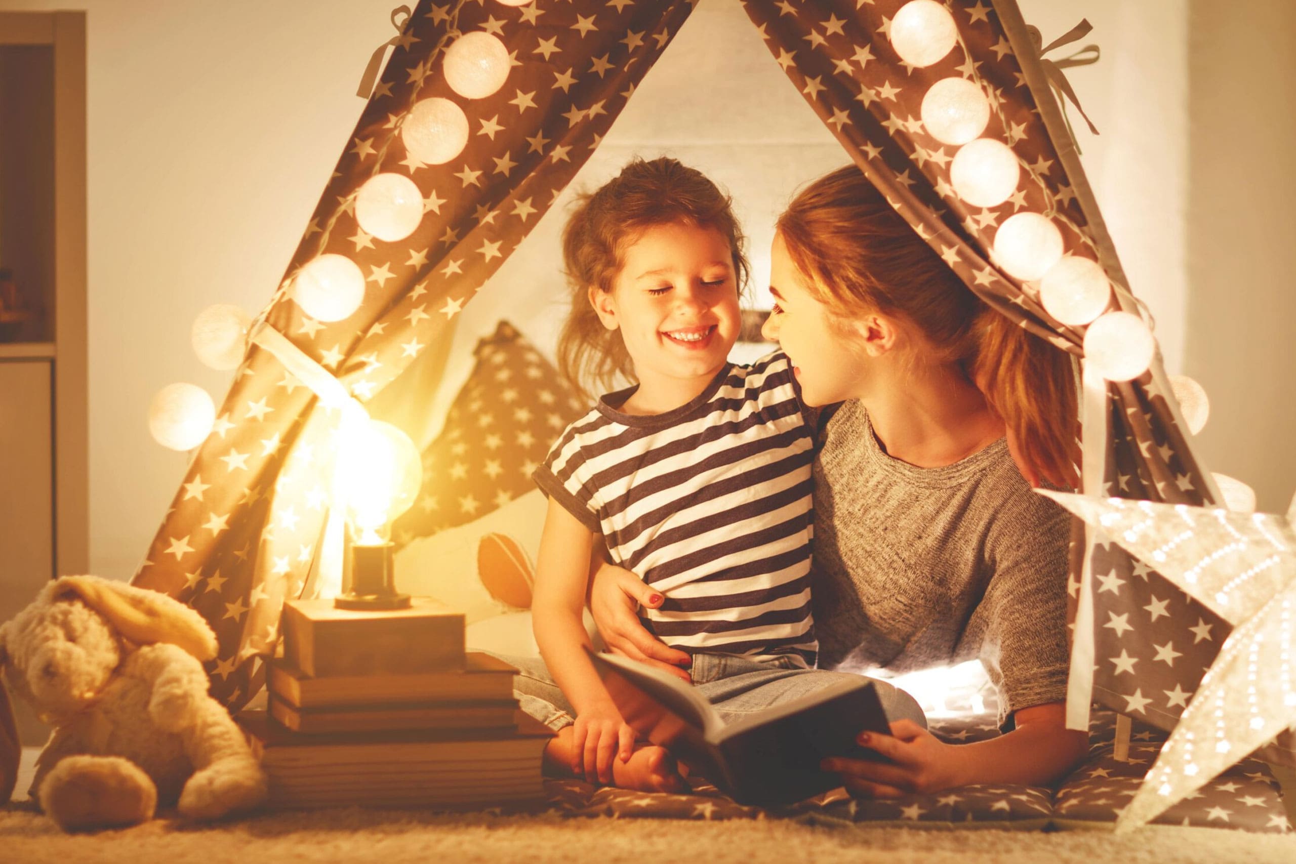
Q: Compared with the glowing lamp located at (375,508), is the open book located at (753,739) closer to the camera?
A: Yes.
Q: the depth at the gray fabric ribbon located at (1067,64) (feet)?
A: I'd estimate 5.3 ft.
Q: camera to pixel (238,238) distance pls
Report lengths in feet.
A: Pixel (238,238) sits about 6.8 ft away.
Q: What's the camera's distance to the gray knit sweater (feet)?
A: The gray knit sweater sits about 5.6 ft away.
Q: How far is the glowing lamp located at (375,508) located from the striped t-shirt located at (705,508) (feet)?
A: Best guess: 1.1 ft.
